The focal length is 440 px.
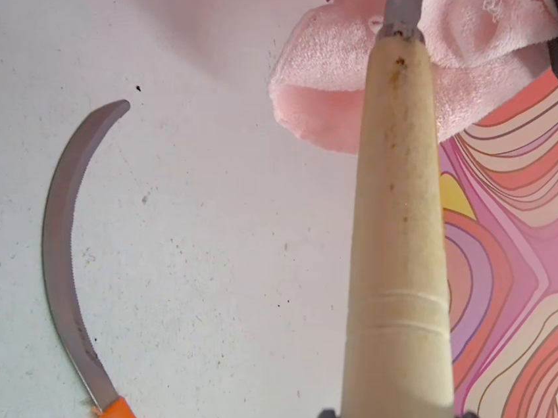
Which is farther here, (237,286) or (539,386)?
(539,386)

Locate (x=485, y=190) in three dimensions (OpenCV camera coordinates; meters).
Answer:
(0.358, -0.029, 0.708)

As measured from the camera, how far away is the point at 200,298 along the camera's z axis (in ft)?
1.145

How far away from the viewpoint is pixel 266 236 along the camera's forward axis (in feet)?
1.450

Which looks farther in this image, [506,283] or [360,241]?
[506,283]

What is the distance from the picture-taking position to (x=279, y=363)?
0.430 m

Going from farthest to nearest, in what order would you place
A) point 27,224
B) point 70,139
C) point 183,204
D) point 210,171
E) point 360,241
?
point 210,171 → point 183,204 → point 70,139 → point 27,224 → point 360,241

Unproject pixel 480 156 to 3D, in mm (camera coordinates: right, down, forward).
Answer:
(355, -88, 717)

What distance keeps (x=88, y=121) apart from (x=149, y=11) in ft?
0.346

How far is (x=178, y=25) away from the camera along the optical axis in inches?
14.63

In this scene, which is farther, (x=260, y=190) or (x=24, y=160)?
(x=260, y=190)

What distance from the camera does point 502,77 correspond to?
0.740ft

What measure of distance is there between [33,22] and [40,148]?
0.064 m

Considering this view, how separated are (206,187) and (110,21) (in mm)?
126

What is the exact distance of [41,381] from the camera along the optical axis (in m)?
0.246

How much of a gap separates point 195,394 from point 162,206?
0.403 ft

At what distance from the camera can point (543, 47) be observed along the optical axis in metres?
0.218

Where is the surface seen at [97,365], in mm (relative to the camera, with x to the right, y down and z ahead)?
(-91, 77, 270)

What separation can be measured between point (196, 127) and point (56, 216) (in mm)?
137

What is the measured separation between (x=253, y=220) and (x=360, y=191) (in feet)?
1.079

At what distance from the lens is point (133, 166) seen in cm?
31.3

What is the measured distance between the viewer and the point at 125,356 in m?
0.288

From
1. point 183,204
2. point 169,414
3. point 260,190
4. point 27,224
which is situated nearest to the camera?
point 27,224
